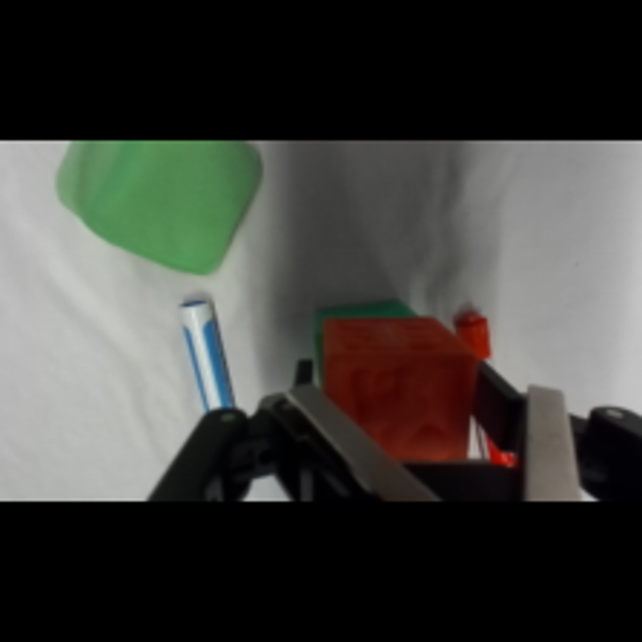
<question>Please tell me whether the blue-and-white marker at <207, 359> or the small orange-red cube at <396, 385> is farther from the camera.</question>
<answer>The blue-and-white marker</answer>
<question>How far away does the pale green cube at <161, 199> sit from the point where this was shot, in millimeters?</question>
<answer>About 167 mm</answer>
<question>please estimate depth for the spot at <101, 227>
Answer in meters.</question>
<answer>About 0.163 m</answer>
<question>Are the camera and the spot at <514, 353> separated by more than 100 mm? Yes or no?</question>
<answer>Yes</answer>
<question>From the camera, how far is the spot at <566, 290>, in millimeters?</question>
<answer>About 214 mm</answer>
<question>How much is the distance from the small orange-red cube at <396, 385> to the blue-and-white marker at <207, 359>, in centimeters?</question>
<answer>About 13.0 cm</answer>
